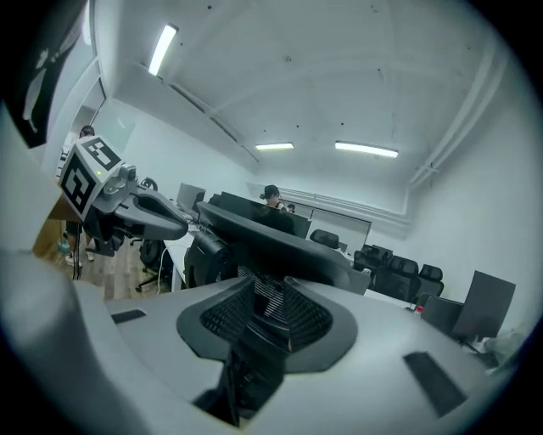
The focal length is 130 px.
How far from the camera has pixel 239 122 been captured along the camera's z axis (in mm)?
3371

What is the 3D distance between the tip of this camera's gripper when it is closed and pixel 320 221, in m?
4.149

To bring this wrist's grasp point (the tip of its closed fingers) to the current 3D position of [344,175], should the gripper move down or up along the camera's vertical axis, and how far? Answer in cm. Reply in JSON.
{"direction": "up", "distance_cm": 119.6}

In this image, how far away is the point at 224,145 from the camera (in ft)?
12.667

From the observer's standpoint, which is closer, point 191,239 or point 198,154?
point 191,239

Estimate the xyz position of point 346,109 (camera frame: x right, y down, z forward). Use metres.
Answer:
(1.407, -2.029, 1.824)

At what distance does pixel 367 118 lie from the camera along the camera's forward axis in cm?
177.7

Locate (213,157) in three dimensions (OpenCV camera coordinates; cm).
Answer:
(-190.1, -185.8, 369.2)

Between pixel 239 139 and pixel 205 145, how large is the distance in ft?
4.254

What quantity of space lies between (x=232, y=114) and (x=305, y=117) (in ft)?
6.847

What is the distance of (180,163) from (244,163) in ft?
7.707

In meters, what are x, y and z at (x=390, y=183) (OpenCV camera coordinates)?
(3.051, -0.841, 2.574)

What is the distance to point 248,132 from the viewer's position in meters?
3.761

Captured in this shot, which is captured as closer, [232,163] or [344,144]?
[344,144]

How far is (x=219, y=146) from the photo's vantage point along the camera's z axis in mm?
3734

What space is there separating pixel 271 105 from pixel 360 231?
4033 millimetres

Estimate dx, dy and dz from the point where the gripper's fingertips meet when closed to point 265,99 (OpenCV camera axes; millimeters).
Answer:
(-143, -2628, 2173)

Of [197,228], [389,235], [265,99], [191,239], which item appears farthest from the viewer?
[389,235]

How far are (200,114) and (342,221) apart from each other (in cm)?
536.0

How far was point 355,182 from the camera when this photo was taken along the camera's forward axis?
10.166 ft

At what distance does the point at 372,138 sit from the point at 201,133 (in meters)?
4.510

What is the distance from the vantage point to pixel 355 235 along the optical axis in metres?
3.346

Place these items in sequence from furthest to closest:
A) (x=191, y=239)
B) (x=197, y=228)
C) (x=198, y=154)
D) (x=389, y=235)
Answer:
(x=198, y=154) → (x=389, y=235) → (x=197, y=228) → (x=191, y=239)

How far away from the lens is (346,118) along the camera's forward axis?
6.689 feet

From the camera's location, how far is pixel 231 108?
279.4 centimetres

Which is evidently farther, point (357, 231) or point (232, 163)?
point (232, 163)

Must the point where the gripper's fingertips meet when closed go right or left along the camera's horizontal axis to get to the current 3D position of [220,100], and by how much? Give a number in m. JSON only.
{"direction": "left", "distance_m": 1.328}
